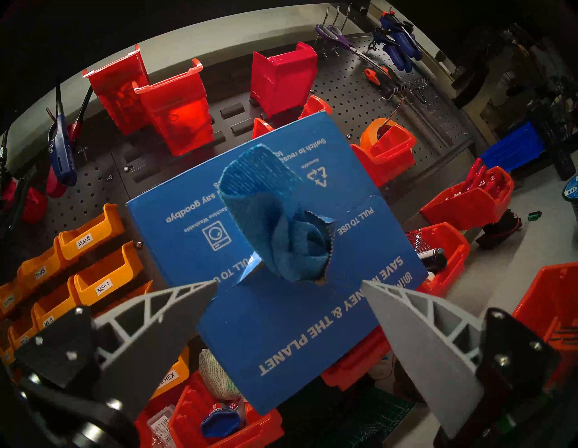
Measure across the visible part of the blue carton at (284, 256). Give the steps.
True size ≈ 17.8 cm
Edge pixels: (221, 154), (345, 353)
Size in pixels = √((345 − 221)² + (353 − 154)²) = 234 px
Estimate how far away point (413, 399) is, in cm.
22.5
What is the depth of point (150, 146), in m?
0.410
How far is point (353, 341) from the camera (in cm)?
16.1
